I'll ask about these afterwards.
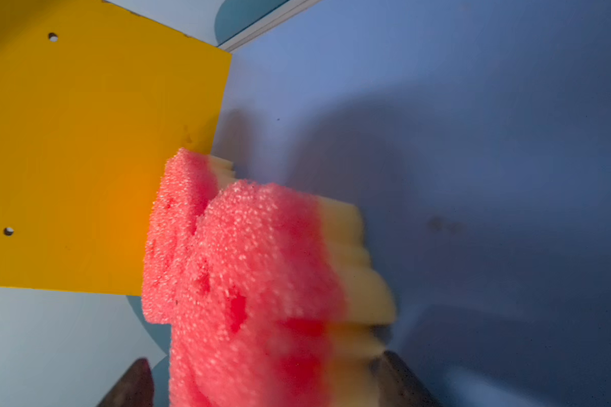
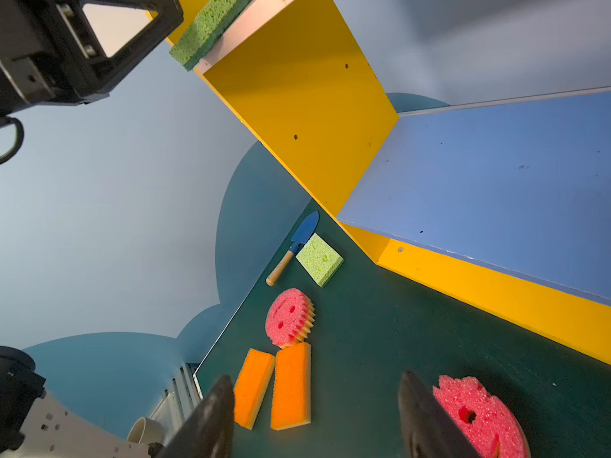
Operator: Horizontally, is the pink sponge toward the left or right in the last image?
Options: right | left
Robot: right
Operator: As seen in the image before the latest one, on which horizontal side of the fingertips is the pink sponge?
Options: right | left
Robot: left
